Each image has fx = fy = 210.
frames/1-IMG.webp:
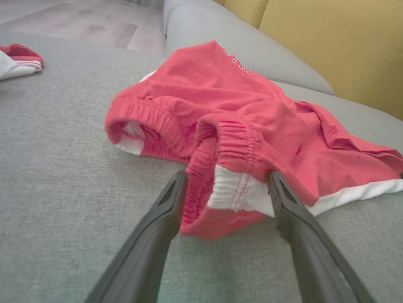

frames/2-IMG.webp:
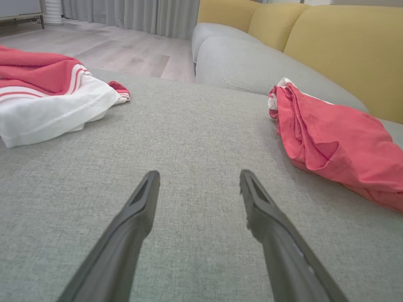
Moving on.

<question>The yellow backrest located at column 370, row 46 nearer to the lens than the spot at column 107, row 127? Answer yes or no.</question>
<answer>no</answer>
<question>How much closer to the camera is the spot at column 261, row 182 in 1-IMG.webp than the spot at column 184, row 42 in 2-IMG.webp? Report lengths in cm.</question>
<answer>300.7 cm</answer>
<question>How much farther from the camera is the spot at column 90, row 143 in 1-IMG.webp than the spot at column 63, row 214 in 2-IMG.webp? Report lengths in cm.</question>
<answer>2.2 cm</answer>
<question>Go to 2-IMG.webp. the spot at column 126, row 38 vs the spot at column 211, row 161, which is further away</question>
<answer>the spot at column 126, row 38</answer>
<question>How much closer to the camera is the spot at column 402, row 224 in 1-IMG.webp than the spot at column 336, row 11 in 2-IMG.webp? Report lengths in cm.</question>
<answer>90.7 cm</answer>
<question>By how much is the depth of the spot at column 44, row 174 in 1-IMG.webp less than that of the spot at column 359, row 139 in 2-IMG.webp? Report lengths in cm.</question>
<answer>8.4 cm</answer>
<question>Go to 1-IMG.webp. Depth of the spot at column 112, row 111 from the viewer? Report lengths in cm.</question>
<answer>14.0 cm</answer>
